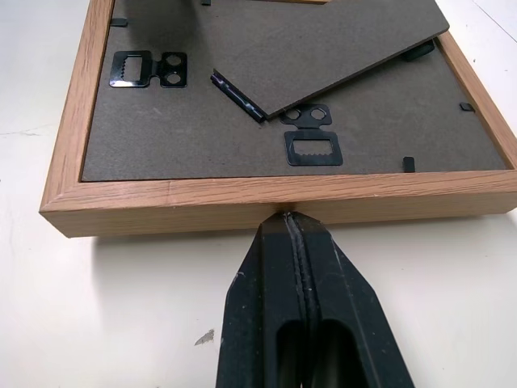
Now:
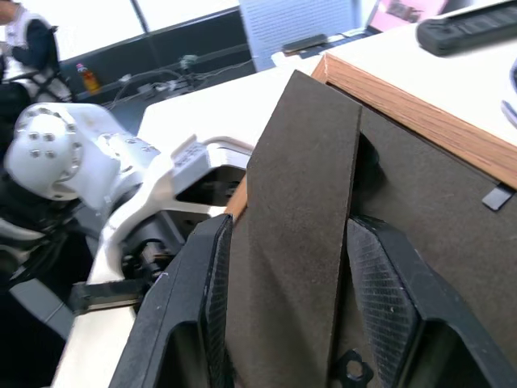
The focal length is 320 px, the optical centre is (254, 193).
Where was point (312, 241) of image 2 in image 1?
moved
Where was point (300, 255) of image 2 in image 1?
moved
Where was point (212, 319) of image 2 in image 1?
on the gripper
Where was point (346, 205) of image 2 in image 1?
on the gripper
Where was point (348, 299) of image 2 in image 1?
on the gripper
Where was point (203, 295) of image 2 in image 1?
on the gripper
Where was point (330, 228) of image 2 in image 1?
moved
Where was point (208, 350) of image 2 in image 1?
on the gripper
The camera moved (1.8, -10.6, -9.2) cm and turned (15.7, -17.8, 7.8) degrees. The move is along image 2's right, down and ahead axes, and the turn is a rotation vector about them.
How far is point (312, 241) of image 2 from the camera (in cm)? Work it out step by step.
In image 1: it moved, so can't triangulate
Depth: about 10.3 cm
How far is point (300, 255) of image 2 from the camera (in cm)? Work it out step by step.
In image 1: it moved, so can't triangulate
Depth: about 10.8 cm
